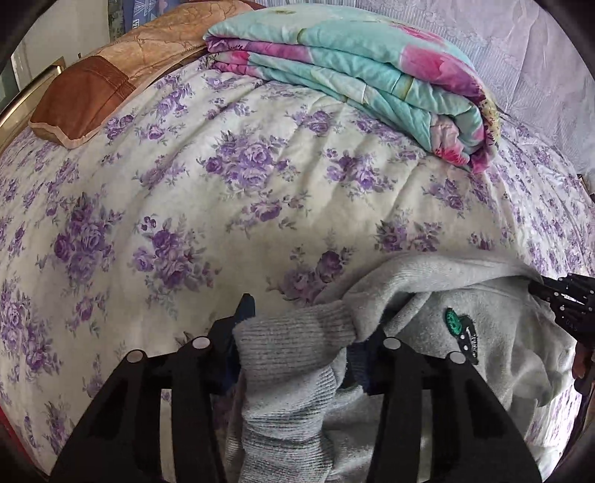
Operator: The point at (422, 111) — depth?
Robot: ~19.7 centimetres
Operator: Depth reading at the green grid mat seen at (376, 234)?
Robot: There isn't a green grid mat in this view.
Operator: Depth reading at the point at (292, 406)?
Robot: ~6.6 centimetres
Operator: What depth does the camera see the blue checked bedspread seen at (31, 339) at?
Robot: I can't answer that: there isn't a blue checked bedspread in the photo.
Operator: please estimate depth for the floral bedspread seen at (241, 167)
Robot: ~16.9 centimetres
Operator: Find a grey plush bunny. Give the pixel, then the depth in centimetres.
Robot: I can't find the grey plush bunny in this picture.
